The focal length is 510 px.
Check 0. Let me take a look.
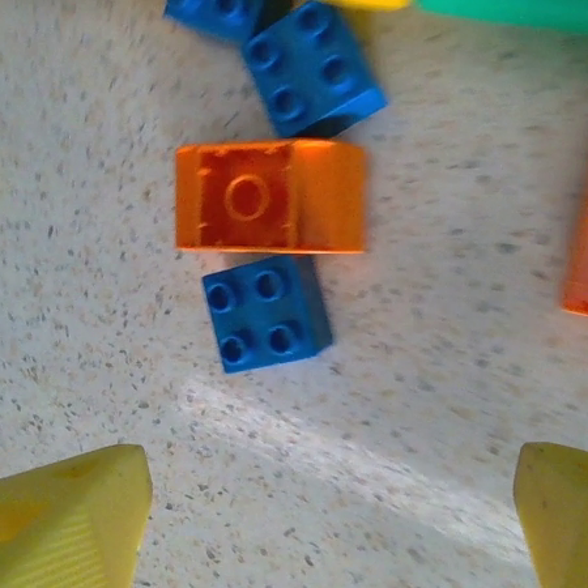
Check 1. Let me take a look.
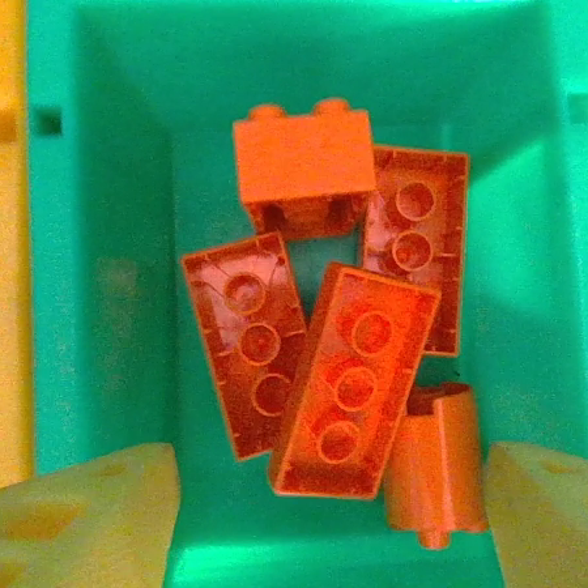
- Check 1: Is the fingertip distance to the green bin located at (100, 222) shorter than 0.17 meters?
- Yes.
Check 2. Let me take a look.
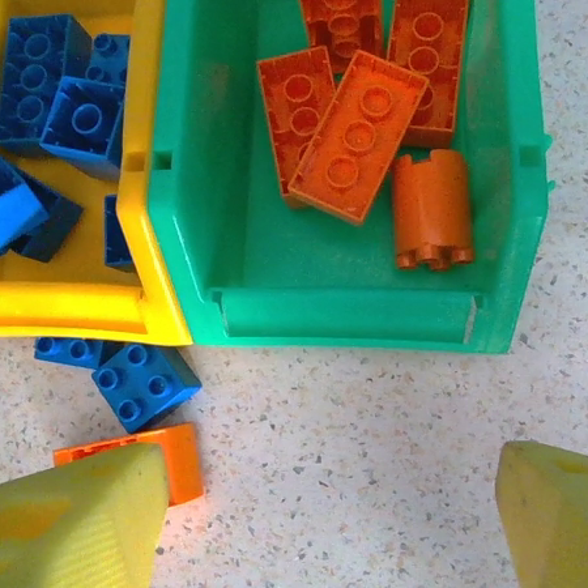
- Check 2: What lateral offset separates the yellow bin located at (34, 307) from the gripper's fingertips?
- It comes to 0.117 meters to the left.
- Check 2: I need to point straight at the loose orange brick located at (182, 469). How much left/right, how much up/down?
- 0.060 meters to the left and 0.092 meters down, then it's aligned.
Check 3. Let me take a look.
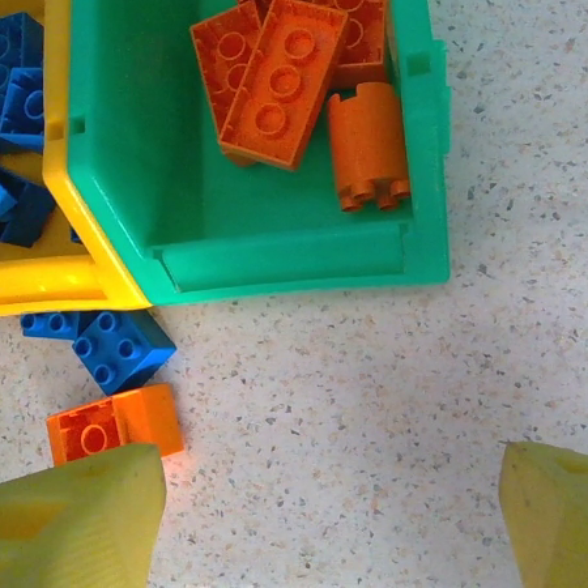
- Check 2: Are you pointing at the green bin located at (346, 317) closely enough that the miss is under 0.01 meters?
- No.
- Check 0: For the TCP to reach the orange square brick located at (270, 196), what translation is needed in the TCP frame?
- 0.017 meters to the left, 0.028 meters up and 0.075 meters forward from the fingertips.
